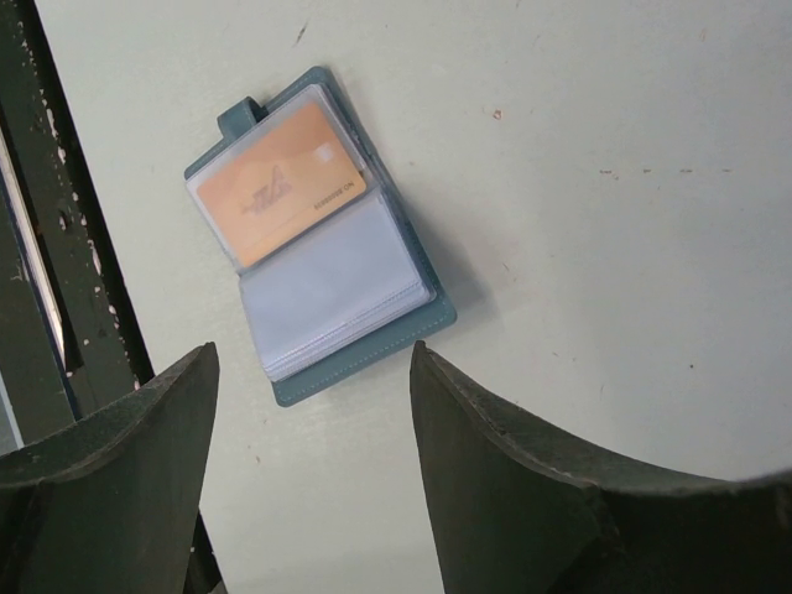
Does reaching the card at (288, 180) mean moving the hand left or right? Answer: Left.
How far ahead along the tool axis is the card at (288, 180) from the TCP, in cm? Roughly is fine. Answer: 15 centimeters.
